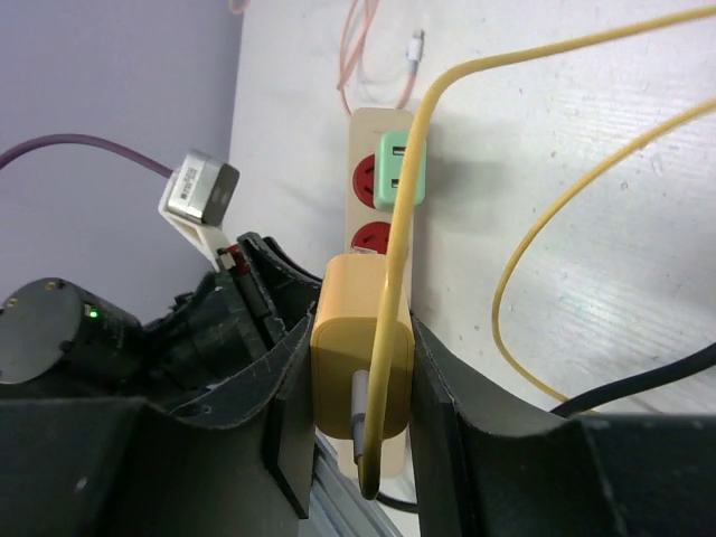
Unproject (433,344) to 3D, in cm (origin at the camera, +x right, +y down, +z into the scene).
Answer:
(1.8, 1.8, 11.7)

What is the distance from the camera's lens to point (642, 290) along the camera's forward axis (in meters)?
0.199

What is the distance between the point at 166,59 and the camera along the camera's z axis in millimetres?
572

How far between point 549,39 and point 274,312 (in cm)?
21.4

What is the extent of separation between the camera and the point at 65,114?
0.535 m

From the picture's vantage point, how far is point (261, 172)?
1.763ft

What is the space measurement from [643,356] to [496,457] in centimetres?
18.8

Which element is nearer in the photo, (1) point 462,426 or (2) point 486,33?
(1) point 462,426

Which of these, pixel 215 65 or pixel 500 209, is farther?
pixel 215 65

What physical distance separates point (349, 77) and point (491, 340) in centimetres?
25.7

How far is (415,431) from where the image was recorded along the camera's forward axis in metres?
0.122

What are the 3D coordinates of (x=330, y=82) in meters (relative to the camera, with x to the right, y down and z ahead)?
(-0.034, -0.179, 0.406)

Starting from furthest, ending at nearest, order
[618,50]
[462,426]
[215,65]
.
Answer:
[215,65] → [618,50] → [462,426]

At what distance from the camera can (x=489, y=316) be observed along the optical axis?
0.882 feet

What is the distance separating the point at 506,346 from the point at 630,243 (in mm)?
90

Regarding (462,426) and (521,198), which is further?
(521,198)

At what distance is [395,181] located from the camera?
9.61 inches

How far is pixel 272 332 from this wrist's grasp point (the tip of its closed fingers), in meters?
0.124

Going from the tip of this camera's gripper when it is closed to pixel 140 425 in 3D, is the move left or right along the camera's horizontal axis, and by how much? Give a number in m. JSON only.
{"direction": "left", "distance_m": 0.019}

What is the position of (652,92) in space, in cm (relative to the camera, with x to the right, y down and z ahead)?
(12.7, -8.1, 19.3)

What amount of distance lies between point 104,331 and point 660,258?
27.2 centimetres

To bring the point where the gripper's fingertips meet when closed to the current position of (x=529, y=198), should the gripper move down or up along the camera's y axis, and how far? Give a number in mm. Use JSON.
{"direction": "up", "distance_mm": 61}

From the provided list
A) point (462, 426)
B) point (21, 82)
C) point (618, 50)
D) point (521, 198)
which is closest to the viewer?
point (462, 426)

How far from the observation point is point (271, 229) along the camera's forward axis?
52.0 centimetres

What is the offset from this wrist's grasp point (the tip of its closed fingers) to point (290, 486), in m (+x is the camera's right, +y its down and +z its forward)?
(-0.015, 0.027, -0.056)

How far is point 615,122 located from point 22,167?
632 mm

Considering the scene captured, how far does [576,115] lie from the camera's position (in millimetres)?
221
